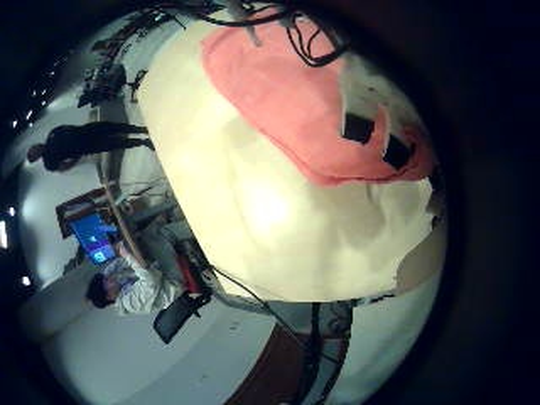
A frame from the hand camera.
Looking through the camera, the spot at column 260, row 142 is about 6.1 in away.
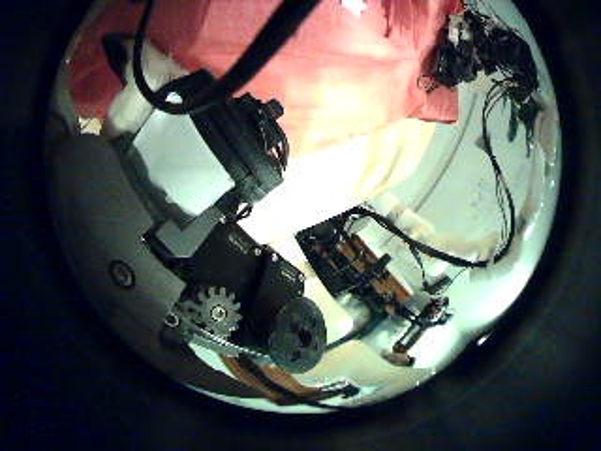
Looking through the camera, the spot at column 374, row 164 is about 13.9 in away.
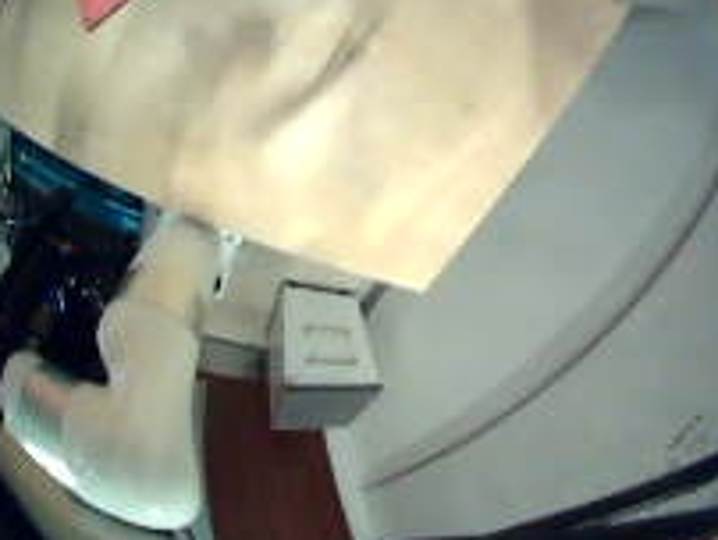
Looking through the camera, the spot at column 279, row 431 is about 50.5 in away.
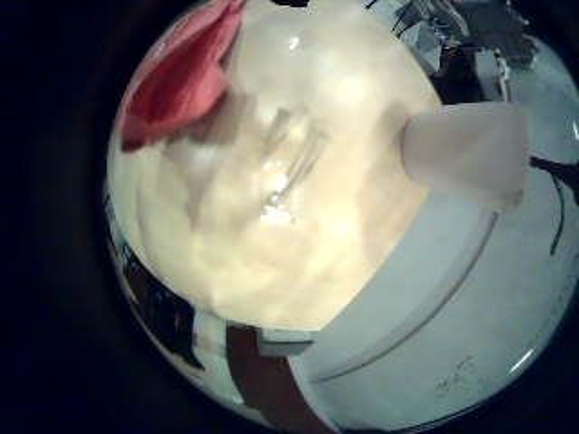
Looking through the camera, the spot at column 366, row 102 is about 7.6 in away.
